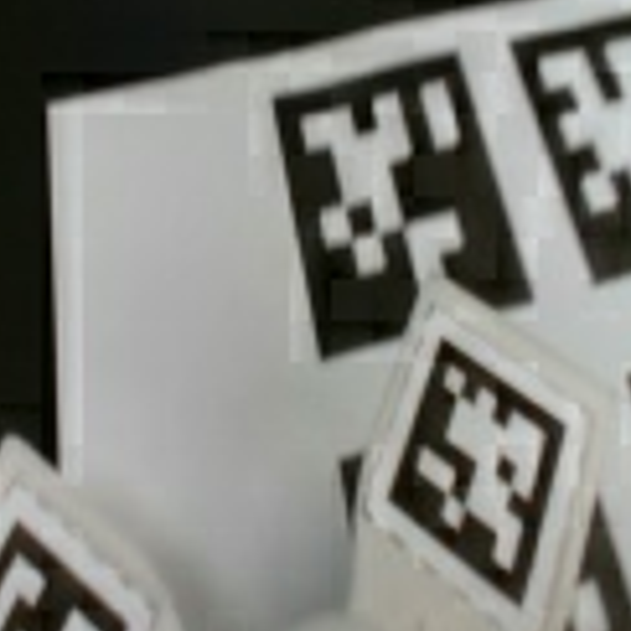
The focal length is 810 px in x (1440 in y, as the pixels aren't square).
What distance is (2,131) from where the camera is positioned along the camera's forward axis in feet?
0.62

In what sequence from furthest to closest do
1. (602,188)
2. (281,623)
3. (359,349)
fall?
(602,188), (359,349), (281,623)

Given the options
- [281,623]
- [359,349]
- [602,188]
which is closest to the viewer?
[281,623]

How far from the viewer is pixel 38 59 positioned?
199mm

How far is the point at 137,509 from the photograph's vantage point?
15.2 centimetres

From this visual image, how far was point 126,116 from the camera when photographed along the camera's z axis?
193 millimetres

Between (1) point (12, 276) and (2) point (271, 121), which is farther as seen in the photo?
(2) point (271, 121)

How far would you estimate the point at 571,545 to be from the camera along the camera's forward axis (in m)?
0.10

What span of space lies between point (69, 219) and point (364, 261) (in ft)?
0.21

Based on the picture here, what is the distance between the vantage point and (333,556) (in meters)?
0.15

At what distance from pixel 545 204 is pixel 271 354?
6.7cm

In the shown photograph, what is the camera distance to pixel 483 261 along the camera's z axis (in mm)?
180

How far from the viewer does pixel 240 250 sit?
0.18 meters

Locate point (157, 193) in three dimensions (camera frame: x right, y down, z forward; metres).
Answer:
(-0.036, -0.015, 0.183)

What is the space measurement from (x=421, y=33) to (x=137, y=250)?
8.0 cm

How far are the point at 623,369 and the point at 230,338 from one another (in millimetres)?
81

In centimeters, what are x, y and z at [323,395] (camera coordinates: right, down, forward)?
(0.2, 0.9, 16.4)

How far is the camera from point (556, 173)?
19.2 cm

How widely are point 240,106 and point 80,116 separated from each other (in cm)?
3.8

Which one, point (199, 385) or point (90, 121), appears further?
point (90, 121)

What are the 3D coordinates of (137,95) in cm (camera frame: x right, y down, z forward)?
(-4.3, -3.0, 19.6)

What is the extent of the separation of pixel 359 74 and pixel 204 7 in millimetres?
42
